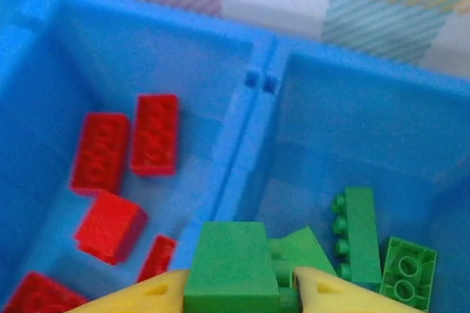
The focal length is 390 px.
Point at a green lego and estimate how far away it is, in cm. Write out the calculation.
Position in the image: (352, 206)
Endpoints: (338, 239), (376, 235)
Size in pixels = √((376 − 338)² + (239 − 235)²) = 38 px
Actual size ≈ 2.5 cm
Distance = focal length × actual size / size in pixels = 390 × 2.5 / 38 = 25.7 cm
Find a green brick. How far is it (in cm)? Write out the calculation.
Position in the image: (231, 290)
Endpoints: (184, 300), (279, 300)
Size in pixels = 279 − 184 = 95 px
Actual size ≈ 1.8 cm
Distance = focal length × actual size / size in pixels = 390 × 1.8 / 95 = 7.4 cm
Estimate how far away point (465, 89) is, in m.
0.21
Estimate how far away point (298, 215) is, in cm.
29.4
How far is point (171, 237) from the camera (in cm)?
28.8
